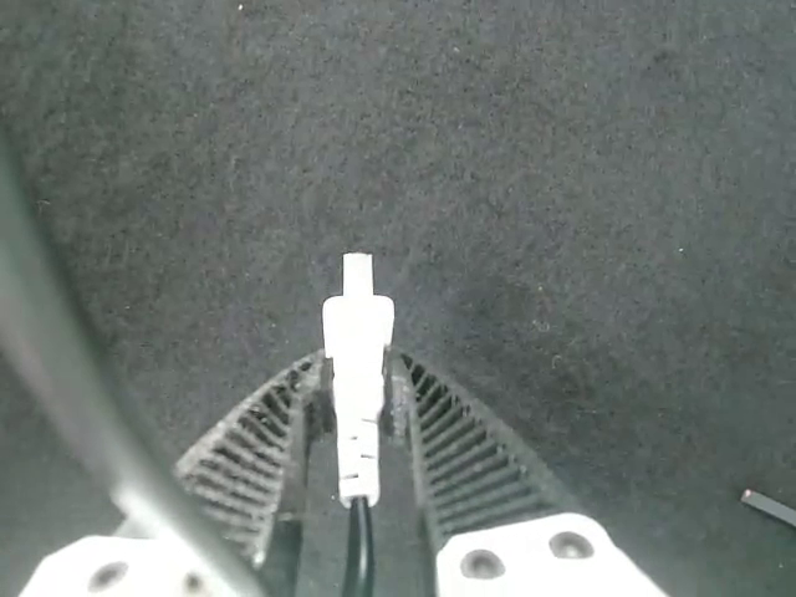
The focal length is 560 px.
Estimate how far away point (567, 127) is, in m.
0.193
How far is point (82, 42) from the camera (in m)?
0.193
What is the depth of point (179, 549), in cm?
7.1
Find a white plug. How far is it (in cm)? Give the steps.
Pixel: (356, 325)
Endpoints: (358, 253), (358, 496)
Size in pixels = 496 - 253 = 243 px
Actual size ≈ 5.5 cm
Distance = focal length × actual size / size in pixels = 560 × 5.5 / 243 = 12.7 cm
